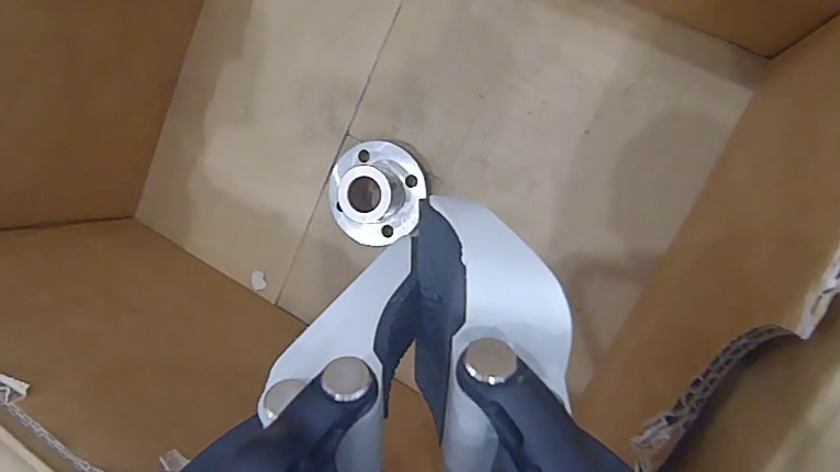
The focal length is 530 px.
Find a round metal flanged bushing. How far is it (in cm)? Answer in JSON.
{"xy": [379, 181], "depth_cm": 26.6}
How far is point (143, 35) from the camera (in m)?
0.280
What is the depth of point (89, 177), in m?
0.294
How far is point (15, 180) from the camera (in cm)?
25.6
